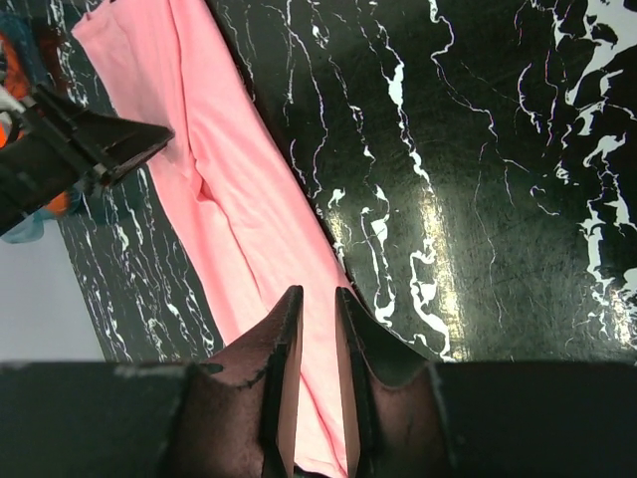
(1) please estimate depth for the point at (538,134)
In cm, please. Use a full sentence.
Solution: The point at (538,134) is at a depth of 23.6 cm.
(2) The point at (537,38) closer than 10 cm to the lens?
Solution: No
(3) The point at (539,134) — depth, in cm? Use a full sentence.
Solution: The point at (539,134) lies at roughly 23.6 cm from the camera.
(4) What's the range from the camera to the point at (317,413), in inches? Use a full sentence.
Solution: The point at (317,413) sits 16.7 in from the camera.
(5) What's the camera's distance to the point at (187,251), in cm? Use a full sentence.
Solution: The point at (187,251) appears at a camera distance of 48.5 cm.
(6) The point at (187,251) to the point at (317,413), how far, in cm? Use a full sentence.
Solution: In the real scene, the point at (187,251) and the point at (317,413) are separated by 24.7 cm, point to point.
